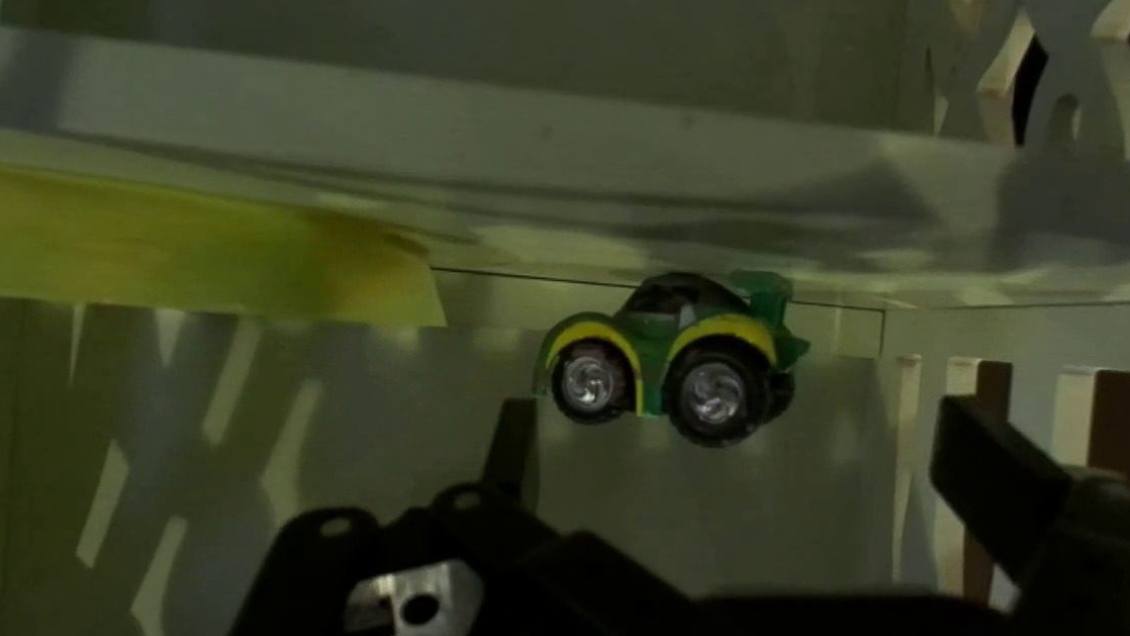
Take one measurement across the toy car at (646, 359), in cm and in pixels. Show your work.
Real size ≈ 7.7 cm
Edges: (537, 359), (797, 359)
Apparent size = 797 - 537 = 260 px
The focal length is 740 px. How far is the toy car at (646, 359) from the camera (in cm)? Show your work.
Depth = focal length · real size / apparent size = 740 · 7.7 / 260 = 21.9 cm
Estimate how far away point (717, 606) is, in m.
0.095
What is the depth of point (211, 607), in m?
0.317
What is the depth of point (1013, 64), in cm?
27.5
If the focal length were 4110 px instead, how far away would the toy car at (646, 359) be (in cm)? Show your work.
Depth = focal length · real size / apparent size = 4110 · 7.7 / 260 = 121.7 cm
